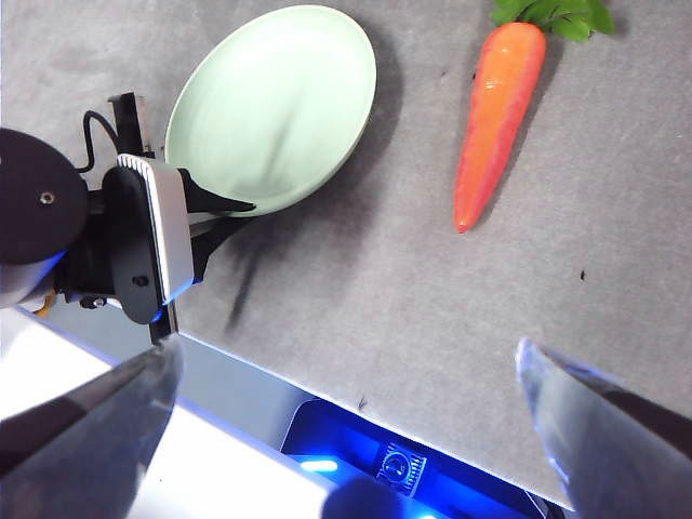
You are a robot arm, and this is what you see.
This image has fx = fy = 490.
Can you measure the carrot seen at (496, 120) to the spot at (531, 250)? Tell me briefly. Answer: Approximately 0.086m.
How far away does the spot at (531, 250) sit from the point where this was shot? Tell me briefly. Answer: 0.312m, roughly.
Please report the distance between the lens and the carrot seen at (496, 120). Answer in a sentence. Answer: The depth is 0.314m.
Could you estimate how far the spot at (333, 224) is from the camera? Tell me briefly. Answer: Somewhere near 0.375m.
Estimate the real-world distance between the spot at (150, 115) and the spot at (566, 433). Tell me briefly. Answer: About 0.493m.
